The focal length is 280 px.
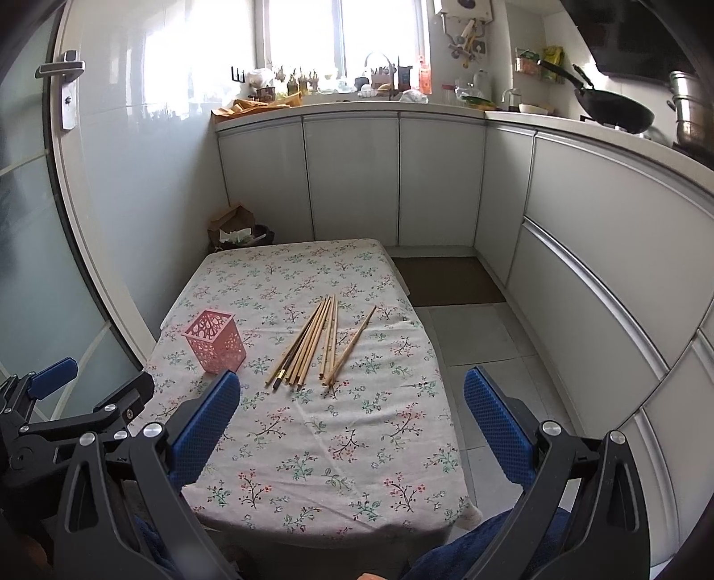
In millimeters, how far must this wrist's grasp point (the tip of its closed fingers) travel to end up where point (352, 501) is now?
274

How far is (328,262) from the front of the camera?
770 mm

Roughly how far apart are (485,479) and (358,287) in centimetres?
61.5

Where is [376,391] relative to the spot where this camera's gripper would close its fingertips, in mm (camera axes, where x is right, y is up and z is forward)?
(38, -122, 300)

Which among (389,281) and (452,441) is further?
(389,281)

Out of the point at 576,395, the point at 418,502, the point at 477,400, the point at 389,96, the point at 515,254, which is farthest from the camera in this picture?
the point at 389,96

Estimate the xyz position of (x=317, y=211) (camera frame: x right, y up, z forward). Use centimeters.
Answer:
(-16.2, 38.8, 122.6)

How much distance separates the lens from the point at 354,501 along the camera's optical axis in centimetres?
28.1

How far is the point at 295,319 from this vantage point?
0.589 m

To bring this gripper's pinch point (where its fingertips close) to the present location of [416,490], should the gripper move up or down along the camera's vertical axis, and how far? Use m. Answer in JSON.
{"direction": "down", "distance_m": 0.219}

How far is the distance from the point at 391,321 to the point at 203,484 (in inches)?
18.46

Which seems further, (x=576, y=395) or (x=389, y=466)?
(x=576, y=395)

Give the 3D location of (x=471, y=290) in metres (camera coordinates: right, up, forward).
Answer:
(0.538, 0.022, 1.166)

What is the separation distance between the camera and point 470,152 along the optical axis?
1.042 metres

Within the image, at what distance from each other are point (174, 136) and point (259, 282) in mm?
639

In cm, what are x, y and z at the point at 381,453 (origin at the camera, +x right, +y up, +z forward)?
(4.1, -22.1, 33.9)

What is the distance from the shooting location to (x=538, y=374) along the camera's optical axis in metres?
0.762

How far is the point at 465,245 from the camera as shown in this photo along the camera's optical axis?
1.327m

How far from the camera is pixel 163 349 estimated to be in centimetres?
50.1

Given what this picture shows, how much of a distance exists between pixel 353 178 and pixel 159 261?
33.52 inches

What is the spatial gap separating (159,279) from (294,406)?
0.631m

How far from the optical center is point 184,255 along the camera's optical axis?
851 mm

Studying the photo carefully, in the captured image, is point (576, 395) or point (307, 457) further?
point (576, 395)

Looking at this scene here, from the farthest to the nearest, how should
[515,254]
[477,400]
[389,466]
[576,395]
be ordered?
[515,254], [576,395], [389,466], [477,400]

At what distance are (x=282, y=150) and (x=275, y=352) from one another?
93.3 cm

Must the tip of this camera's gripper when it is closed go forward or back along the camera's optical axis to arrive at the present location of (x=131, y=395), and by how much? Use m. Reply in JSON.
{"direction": "back", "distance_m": 0.019}

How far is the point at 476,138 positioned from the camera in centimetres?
99.7
